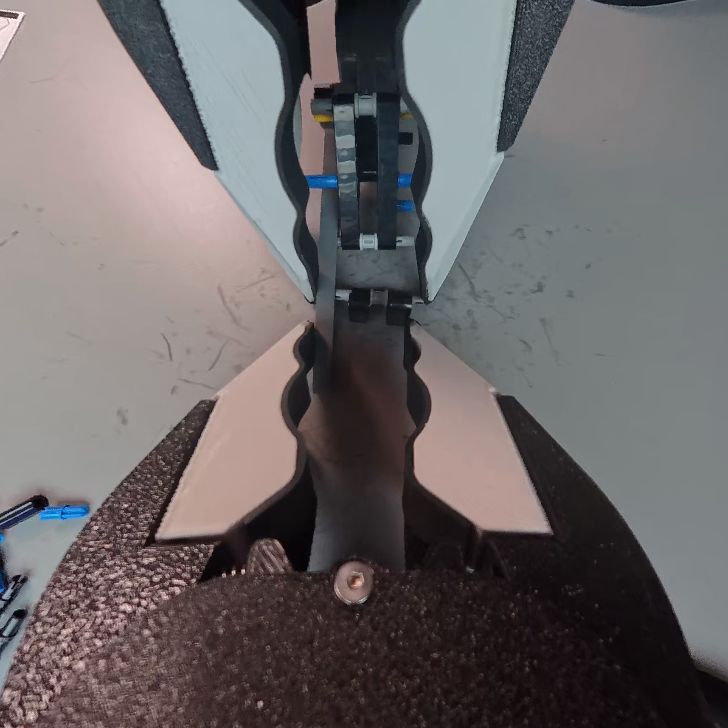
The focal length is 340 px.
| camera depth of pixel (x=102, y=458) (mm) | 149 |
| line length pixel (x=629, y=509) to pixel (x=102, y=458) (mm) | 218 |
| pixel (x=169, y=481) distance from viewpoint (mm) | 72 |
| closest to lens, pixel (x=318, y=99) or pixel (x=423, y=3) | pixel (x=423, y=3) |
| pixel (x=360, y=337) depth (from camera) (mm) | 155 |
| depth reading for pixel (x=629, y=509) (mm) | 133 |
